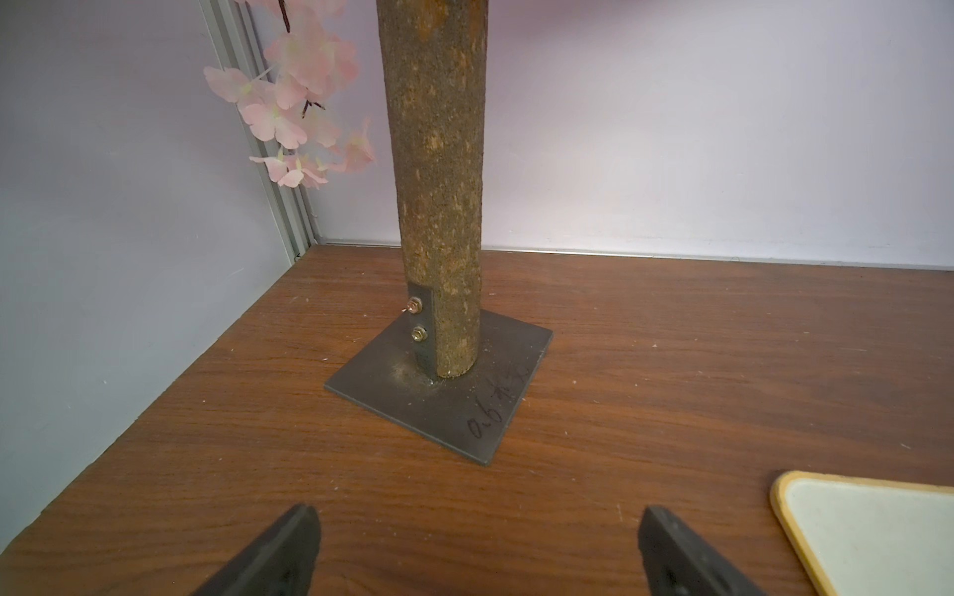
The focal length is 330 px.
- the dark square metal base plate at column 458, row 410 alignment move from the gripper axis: left 0.012 meters; down 0.072 meters
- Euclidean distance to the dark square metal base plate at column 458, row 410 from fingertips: 0.137 meters
